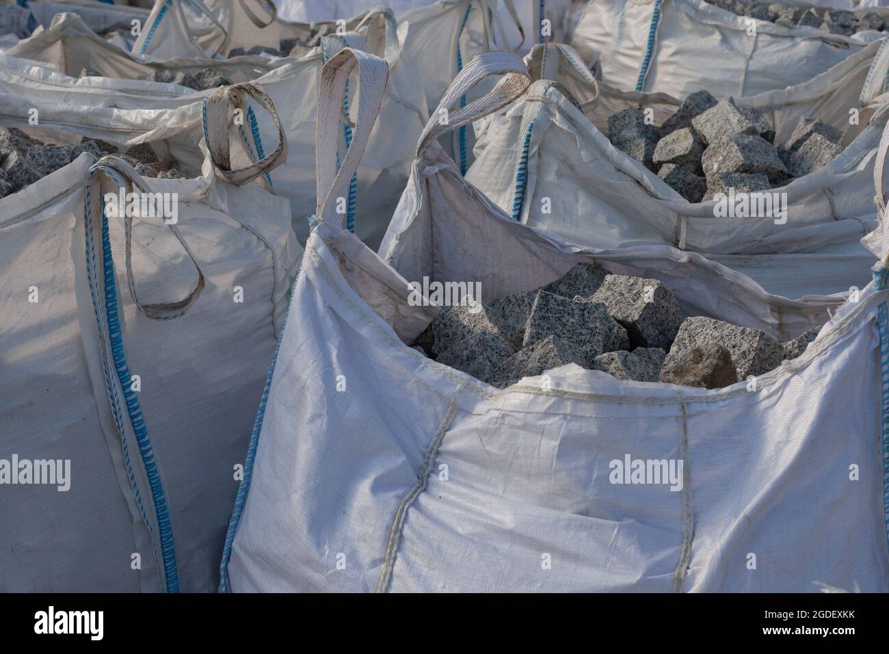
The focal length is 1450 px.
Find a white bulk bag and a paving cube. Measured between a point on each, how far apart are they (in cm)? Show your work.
White bulk bag: pixel (553, 432), depth ≈ 194.0 cm
Paving cube: pixel (734, 340), depth ≈ 221.2 cm
Offset across the image ≈ 31.9 cm
Depth offset = 221.2 − 194.0 = 27.2 cm
Distance = √(offset across the image² + depth offset²) = √(31.9² + 27.2²) = 41.9 cm
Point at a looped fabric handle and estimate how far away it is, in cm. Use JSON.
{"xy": [332, 123], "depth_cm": 219.2}
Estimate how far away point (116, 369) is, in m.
2.147
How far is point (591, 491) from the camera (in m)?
1.932
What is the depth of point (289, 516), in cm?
202.0
